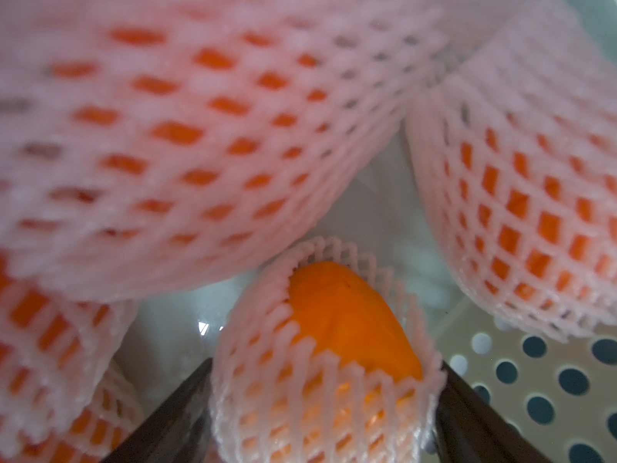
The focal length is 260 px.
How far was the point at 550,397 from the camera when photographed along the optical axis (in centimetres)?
8.9

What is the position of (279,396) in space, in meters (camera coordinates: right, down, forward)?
(-0.007, 0.040, 0.068)

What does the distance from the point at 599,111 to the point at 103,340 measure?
13.6 cm

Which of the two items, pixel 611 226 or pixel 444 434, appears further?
pixel 444 434

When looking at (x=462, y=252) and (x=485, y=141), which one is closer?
(x=485, y=141)

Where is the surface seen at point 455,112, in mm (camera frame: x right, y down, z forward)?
(36, -27, 61)

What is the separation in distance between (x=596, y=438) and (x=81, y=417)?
0.550 ft

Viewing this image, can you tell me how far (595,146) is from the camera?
5.7 centimetres

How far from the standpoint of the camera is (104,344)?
0.248ft

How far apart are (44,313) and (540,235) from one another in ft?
0.392

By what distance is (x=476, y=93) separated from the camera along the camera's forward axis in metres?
0.058

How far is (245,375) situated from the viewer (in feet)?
0.239

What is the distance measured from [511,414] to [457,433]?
0.144ft

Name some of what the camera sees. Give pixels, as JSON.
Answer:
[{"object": "foam nets", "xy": [190, 140]}]

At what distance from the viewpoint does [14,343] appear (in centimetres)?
5.7

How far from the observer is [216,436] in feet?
0.254

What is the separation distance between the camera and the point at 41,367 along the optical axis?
62 mm

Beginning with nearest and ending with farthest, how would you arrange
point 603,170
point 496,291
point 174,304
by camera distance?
1. point 603,170
2. point 496,291
3. point 174,304
